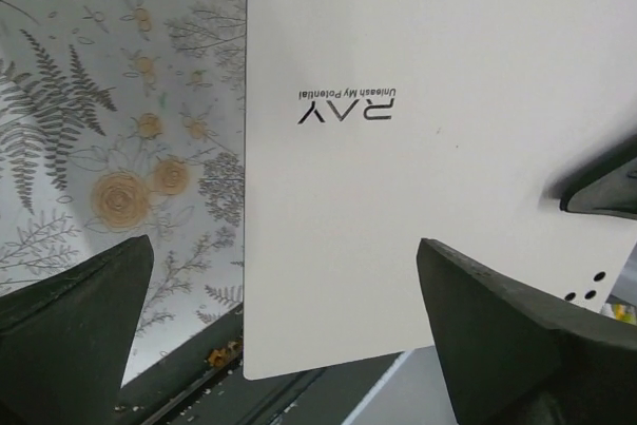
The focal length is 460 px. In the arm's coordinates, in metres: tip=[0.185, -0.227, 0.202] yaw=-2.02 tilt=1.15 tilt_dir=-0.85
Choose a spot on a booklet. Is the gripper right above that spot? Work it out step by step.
Booklet: at (465, 58)
Where the gripper would land: (89, 247)
Gap right in the image ≈ 0.065 m
Gap up in the image ≈ 0.072 m
Image right, in the arm's axes = (cos(yaw), sin(yaw)) = (cos(-2.02), sin(-2.02)) = (-0.434, -0.901)
Image up, in the arm's axes = (-sin(yaw), cos(yaw)) = (0.901, -0.434)
Move = gap right × image right + gap up × image up = 0.065 × (-0.434, -0.901) + 0.072 × (0.901, -0.434) = (0.037, -0.090) m
Target = tip + move = (0.185, -0.227) + (0.037, -0.090) = (0.222, -0.317) m
Distance to move = √(0.037² + (-0.090)²) = 0.097 m
Lined up (within 0.02 m)? 0.097 ≥ 0.02, so no
